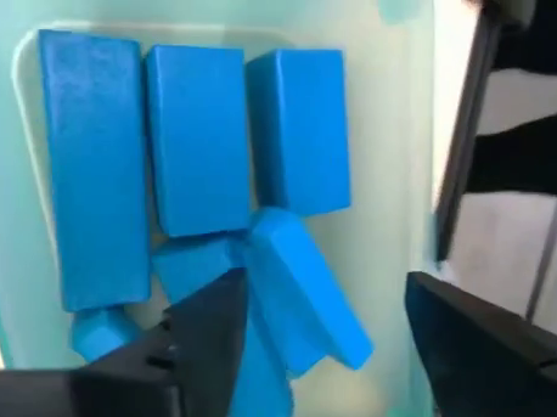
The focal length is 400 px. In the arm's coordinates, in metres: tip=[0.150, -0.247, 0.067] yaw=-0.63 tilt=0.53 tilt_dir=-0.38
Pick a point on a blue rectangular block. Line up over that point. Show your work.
Blue rectangular block: at (305, 296)
Spot straight below the gripper: (271, 259)
Offset right in the image ≈ 0.012 m
Offset up in the image ≈ -0.015 m
Image right, in the arm's axes = (cos(yaw), sin(yaw)) = (cos(-0.63), sin(-0.63)) = (0.808, -0.589)
Image up, in the arm's axes = (-sin(yaw), cos(yaw)) = (0.589, 0.808)
Move = offset right · image right + offset up · image up = 0.012 · (0.808, -0.589) + (-0.015) · (0.589, 0.808) = (0.001, -0.019) m
Goal = tip + move = (0.150, -0.247) + (0.001, -0.019) = (0.151, -0.266) m
Length of the move = √(0.001² + (-0.019)²) = 0.019 m
Lined up before moving (within 0.02 m)? 0.019 < 0.02, so yes
